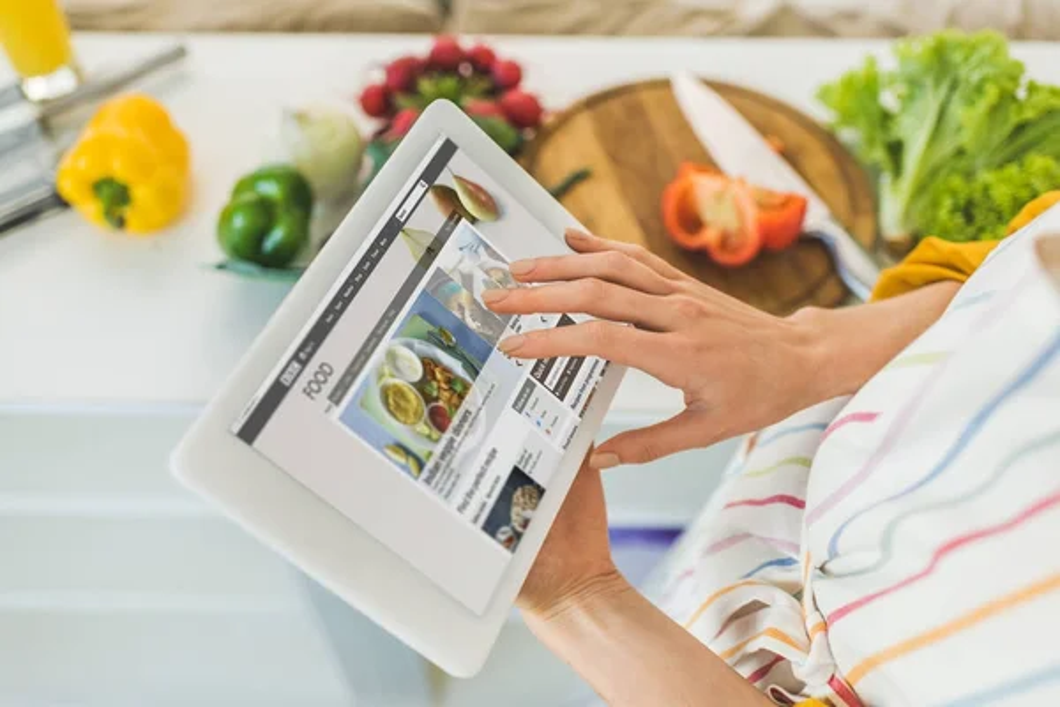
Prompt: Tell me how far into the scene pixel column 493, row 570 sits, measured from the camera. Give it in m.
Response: 0.49 m.

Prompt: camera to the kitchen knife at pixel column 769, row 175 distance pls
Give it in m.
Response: 0.77 m.

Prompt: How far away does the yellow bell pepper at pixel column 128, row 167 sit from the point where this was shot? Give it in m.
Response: 0.72 m.

